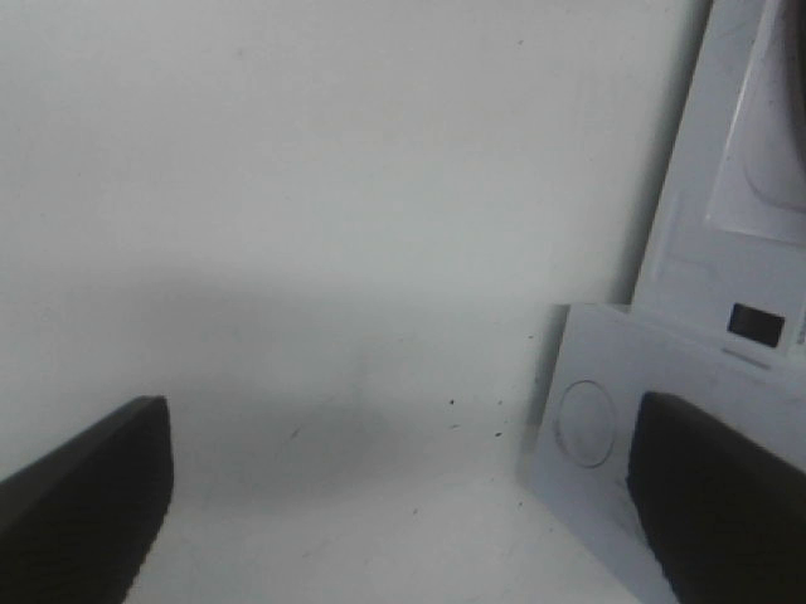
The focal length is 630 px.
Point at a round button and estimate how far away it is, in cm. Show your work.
Position in the image: (586, 418)
Endpoints: (585, 381), (585, 466)
Apparent span = 466 − 381 = 85 px
Physical span ≈ 3.6 cm
Depth = focal length × physical span ÷ apparent span = 630 × 3.6 ÷ 85 = 26.7 cm
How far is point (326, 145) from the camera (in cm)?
25.0
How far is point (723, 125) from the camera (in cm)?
24.0
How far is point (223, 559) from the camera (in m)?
0.272
